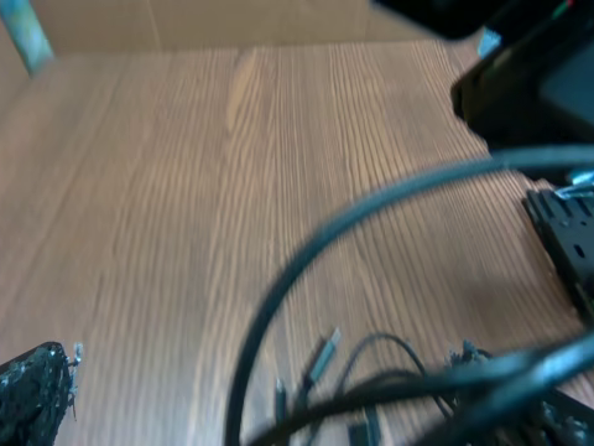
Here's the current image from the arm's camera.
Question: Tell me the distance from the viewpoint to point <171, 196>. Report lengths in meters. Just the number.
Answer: 0.502

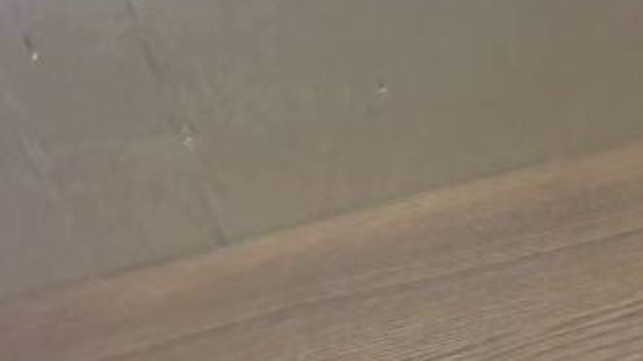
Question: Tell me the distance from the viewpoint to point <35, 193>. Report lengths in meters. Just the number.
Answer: 0.657

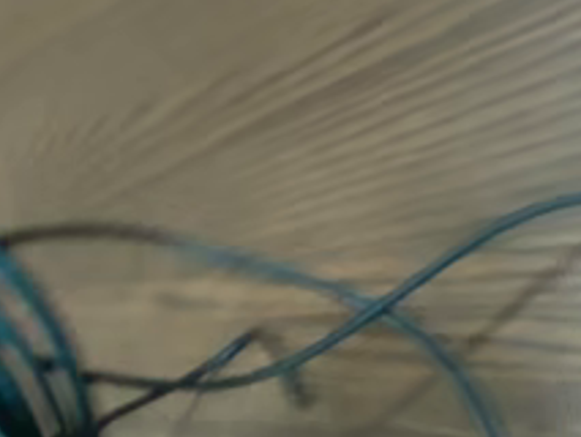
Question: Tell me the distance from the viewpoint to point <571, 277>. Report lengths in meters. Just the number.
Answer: 0.326

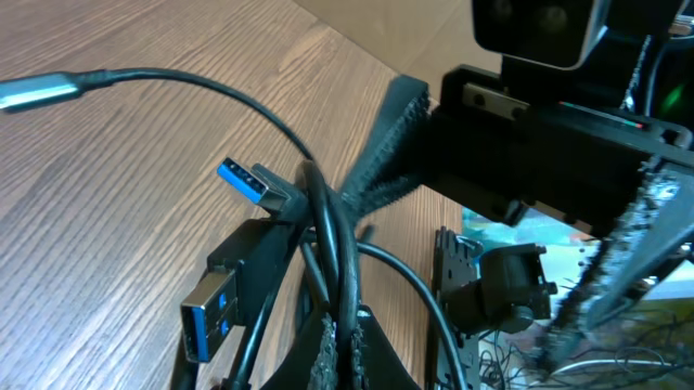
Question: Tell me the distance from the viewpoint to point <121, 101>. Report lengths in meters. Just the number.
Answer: 0.433

